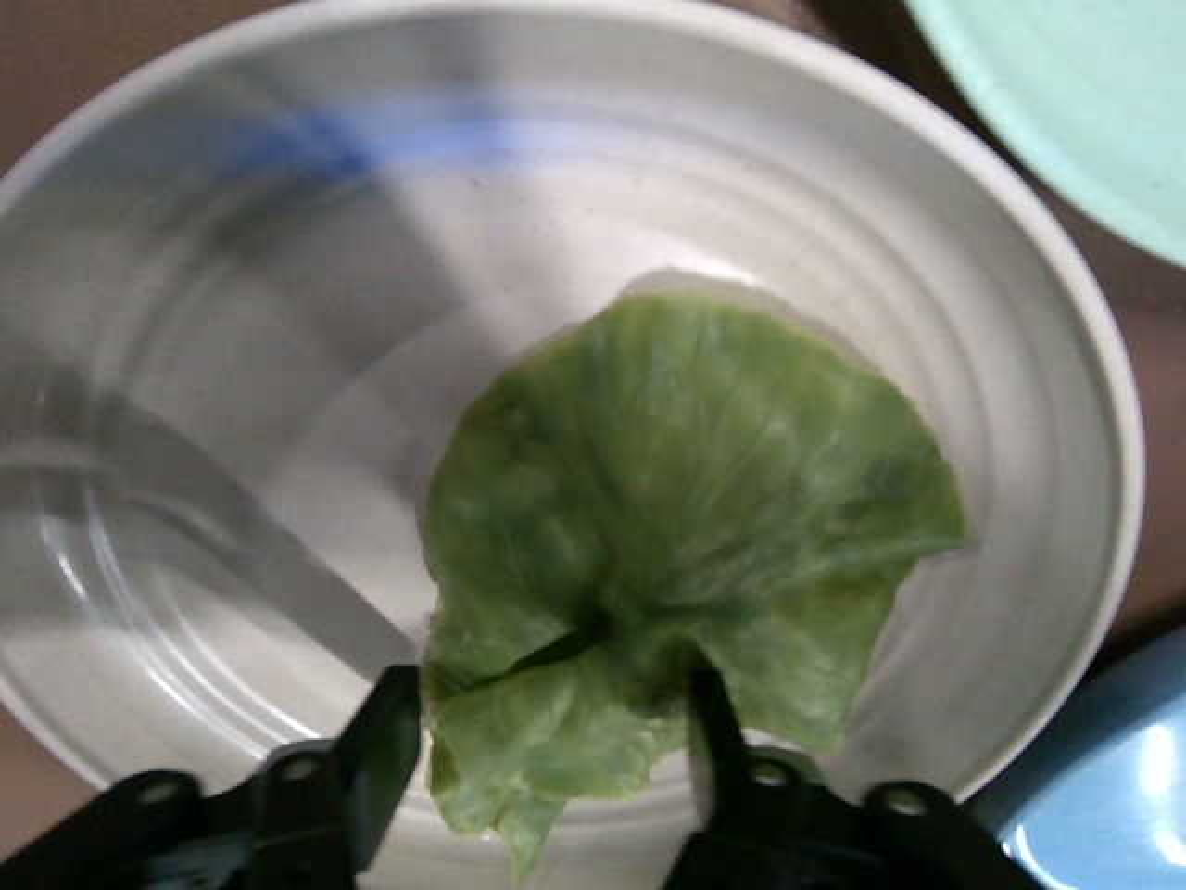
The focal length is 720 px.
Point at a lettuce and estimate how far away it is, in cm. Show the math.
Location: (677, 557)
Edge pixels: (428, 647), (934, 440)
Size in pixels = √((934 - 428)² + (647 - 440)²) = 547 px
Physical size ≈ 10.4 cm
Distance from the camera = focal length × physical size / size in pixels = 720 × 10.4 / 547 = 13.7 cm
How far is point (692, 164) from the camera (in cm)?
10.0
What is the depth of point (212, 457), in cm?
12.5
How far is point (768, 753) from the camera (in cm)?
13.0
